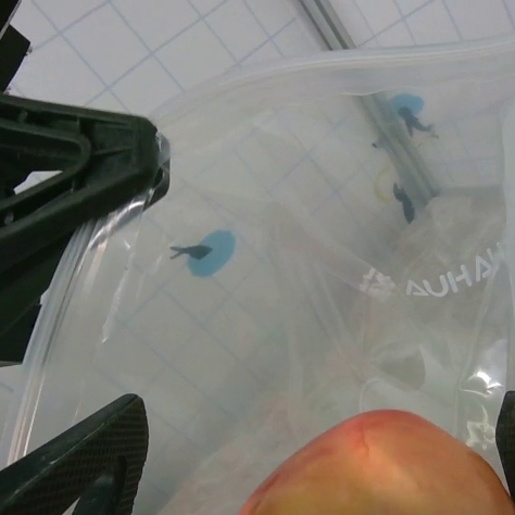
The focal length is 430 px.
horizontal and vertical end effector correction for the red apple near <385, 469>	right 0.013 metres, down 0.004 metres
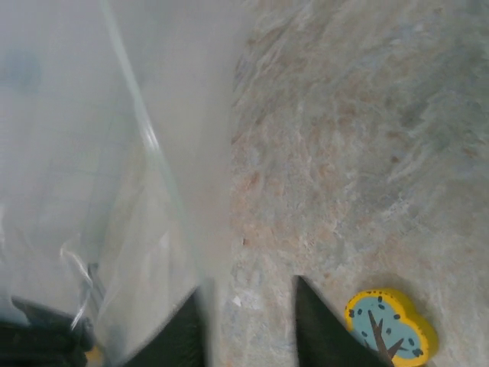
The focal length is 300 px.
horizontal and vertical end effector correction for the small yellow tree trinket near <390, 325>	right 0.078 metres, down 0.071 metres
